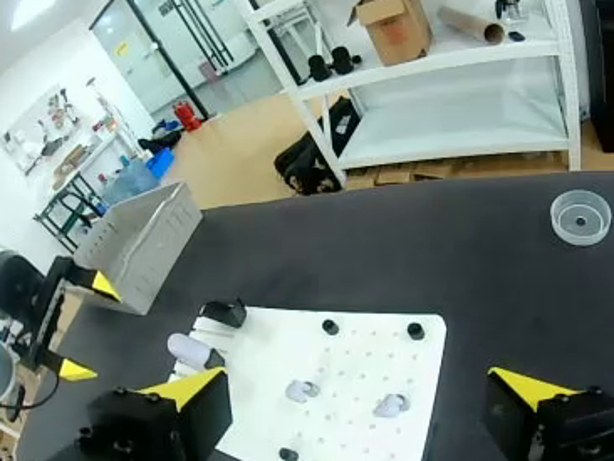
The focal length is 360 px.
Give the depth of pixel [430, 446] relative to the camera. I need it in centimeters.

20.5 cm

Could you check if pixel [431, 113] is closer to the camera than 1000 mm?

no

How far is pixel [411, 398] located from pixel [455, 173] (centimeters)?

144.1 cm

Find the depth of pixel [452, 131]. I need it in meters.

1.467 m

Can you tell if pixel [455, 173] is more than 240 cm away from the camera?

no

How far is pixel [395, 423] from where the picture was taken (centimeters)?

22.6 cm

